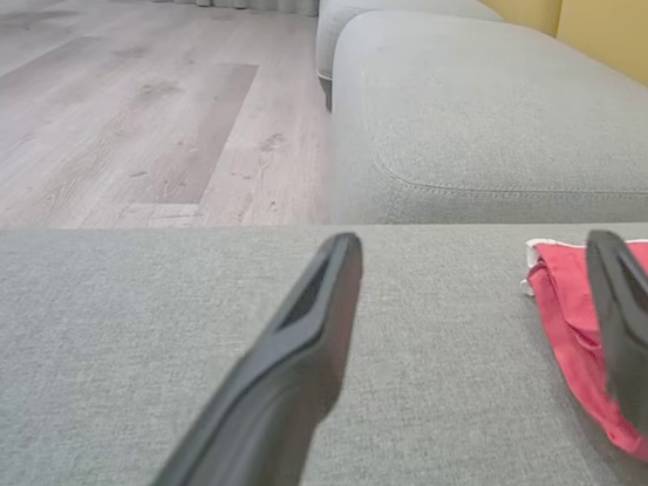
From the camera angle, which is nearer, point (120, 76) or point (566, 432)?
point (566, 432)

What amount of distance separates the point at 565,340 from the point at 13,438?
0.684 feet

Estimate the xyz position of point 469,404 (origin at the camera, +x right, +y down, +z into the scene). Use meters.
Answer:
(0.059, 0.066, 0.232)

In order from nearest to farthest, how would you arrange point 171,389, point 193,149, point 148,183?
point 171,389, point 148,183, point 193,149

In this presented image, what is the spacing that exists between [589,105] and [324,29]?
1.180 meters

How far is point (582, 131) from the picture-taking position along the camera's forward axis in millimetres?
618

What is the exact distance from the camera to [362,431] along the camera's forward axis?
0.224 metres

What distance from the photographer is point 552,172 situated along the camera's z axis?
0.558 metres

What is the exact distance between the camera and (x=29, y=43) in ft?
7.637

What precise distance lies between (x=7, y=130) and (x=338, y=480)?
1.575 m

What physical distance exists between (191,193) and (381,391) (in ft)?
3.523

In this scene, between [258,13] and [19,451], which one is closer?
[19,451]

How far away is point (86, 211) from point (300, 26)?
2.143 metres

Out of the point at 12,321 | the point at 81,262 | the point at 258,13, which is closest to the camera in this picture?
the point at 12,321

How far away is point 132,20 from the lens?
284.4cm

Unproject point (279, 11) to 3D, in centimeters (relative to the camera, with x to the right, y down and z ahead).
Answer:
(-25.3, -134.0, 337.5)

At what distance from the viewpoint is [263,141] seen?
61.12 inches

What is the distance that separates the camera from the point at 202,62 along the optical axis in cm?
222.3

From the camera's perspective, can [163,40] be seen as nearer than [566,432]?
No

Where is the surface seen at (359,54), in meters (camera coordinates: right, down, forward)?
(0.063, -0.346, 1.048)

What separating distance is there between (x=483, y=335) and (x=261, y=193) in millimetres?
1031

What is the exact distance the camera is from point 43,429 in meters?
0.237

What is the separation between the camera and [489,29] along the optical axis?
1218 millimetres
